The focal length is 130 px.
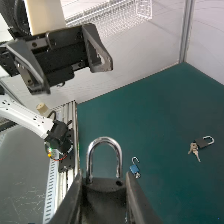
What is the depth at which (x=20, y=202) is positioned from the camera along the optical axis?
1.536ft

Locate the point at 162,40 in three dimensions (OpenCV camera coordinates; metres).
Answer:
(0.277, -0.372, 0.710)

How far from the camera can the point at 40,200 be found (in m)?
0.456

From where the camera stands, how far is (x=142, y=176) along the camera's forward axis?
438mm

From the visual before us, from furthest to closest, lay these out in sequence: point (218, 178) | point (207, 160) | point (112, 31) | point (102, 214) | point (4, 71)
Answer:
point (112, 31) > point (207, 160) > point (218, 178) > point (4, 71) > point (102, 214)

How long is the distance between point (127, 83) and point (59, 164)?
0.579m

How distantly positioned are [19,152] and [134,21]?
0.834 meters

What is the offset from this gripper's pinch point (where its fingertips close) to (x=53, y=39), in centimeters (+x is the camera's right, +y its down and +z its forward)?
(-7.3, -13.9, 6.6)

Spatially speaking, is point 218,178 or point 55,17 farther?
point 218,178

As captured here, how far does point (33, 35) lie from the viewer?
161 millimetres

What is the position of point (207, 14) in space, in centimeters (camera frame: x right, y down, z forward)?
(42.0, -40.7, 56.8)

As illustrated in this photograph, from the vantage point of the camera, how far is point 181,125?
0.527m

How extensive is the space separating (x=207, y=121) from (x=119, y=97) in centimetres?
40.9

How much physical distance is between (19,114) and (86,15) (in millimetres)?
469

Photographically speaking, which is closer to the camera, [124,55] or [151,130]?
[151,130]

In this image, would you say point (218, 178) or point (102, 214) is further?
point (218, 178)

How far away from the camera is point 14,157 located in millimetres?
619

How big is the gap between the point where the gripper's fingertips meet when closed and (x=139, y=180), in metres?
0.388

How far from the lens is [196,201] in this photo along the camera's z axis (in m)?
0.369

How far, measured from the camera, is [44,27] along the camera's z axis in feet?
0.552

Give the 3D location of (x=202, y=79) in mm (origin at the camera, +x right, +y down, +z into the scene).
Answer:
(461, -159, 669)

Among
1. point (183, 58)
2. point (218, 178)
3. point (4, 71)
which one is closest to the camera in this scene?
point (4, 71)

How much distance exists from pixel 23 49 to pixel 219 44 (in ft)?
2.440

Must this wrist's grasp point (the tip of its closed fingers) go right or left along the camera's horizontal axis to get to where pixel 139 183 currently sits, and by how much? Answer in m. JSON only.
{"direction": "right", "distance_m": 0.096}

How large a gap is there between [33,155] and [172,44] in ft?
3.059

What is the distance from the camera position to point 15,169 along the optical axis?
0.569 meters

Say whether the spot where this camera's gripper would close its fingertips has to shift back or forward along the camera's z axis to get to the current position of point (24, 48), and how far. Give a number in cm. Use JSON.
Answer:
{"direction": "forward", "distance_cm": 4.3}
